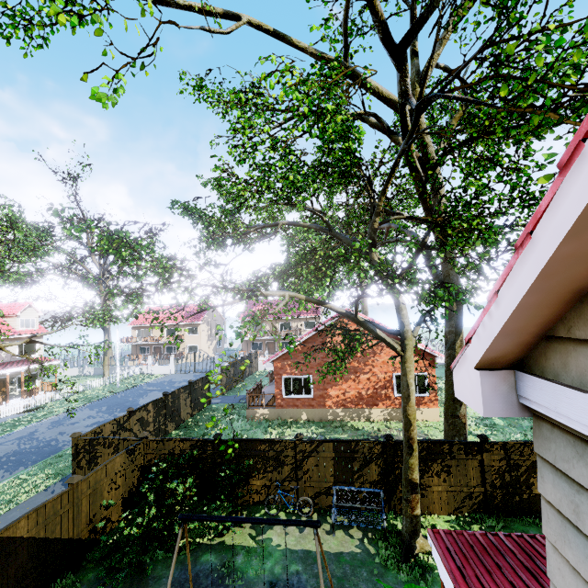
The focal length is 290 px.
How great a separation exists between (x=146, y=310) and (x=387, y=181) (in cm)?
5716

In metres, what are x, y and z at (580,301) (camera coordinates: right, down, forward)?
(1.41, 0.04, 1.45)

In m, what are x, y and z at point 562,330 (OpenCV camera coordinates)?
(1.43, 0.19, 1.56)

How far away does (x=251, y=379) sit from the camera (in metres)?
31.9

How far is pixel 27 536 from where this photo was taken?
23.1 ft

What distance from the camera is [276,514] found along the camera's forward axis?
9.92 m

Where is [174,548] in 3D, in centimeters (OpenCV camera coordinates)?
(-355, 755, 871)

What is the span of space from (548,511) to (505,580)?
3.27 metres

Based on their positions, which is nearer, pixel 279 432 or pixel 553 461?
pixel 553 461

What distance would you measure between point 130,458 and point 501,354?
41.2 ft

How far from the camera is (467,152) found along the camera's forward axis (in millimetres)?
6406

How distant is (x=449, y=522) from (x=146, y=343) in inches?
1908

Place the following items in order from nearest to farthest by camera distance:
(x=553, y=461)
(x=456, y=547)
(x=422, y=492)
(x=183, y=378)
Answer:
(x=553, y=461) < (x=456, y=547) < (x=422, y=492) < (x=183, y=378)

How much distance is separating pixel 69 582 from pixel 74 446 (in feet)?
17.2

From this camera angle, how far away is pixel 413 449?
8.35m

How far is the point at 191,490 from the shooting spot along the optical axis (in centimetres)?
1013

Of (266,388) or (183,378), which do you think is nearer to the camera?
(266,388)

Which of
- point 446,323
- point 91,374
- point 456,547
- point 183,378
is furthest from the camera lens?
point 91,374

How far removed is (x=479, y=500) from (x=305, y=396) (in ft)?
35.2

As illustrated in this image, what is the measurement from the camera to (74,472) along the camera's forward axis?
11.6 metres

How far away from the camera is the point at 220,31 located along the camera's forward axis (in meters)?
11.0

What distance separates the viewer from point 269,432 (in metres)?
16.3

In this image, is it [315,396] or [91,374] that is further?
[91,374]
